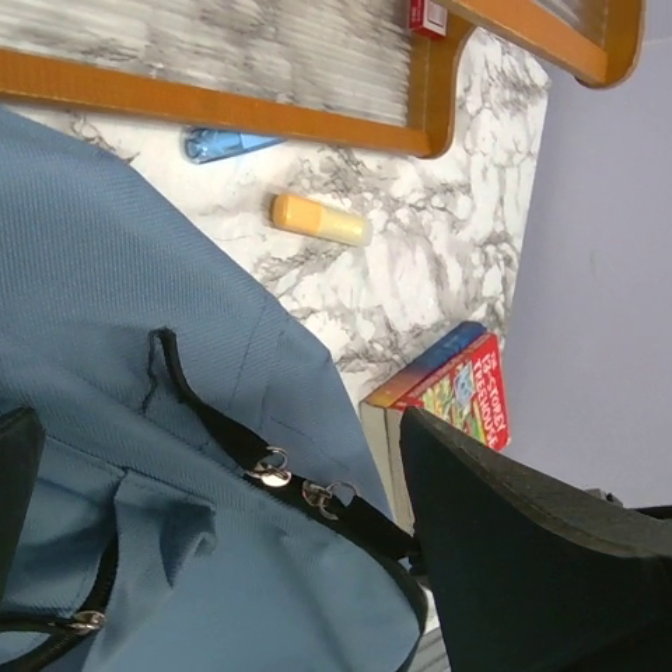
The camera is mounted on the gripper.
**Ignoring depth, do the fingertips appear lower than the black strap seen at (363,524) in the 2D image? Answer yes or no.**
no

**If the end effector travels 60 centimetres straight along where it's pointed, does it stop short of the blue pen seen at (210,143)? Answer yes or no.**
no

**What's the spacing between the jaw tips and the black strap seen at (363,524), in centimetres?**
~5.1 centimetres

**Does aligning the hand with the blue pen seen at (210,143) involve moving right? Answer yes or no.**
no

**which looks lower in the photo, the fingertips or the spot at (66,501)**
the spot at (66,501)

